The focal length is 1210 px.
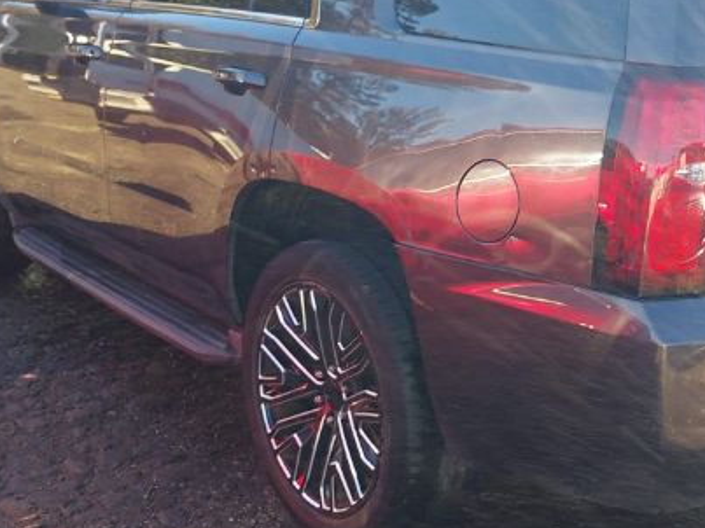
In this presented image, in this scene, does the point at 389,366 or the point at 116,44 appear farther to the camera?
the point at 116,44

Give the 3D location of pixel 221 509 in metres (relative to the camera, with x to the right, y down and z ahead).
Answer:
(-0.40, 0.76, 3.83)

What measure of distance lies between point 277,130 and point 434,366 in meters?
0.90

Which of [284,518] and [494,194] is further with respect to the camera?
[284,518]

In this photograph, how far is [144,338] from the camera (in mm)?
5287

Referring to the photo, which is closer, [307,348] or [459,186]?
[459,186]

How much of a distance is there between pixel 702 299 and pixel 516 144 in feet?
1.80

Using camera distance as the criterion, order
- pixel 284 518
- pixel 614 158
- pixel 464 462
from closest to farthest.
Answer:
pixel 614 158 < pixel 464 462 < pixel 284 518

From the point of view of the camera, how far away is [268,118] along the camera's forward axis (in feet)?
11.6

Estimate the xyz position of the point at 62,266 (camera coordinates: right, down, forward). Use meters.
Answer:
(-1.12, 0.01, 4.83)

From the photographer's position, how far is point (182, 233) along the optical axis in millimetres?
4090

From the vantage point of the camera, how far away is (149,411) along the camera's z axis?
454 centimetres

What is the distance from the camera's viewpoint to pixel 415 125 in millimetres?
3017

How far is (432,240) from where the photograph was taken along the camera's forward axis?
9.73 feet

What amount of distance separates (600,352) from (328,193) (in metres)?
1.01

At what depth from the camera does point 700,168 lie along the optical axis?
2.52 meters

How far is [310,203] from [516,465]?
3.46ft

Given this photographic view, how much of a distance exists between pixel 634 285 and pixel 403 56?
3.05ft

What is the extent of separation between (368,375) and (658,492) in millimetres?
940

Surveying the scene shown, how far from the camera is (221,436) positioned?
436 cm

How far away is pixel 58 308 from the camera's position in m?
5.63

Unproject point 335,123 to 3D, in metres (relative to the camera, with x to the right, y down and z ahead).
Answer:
(-0.05, -0.38, 3.28)

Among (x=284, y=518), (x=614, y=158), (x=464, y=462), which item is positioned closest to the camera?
(x=614, y=158)
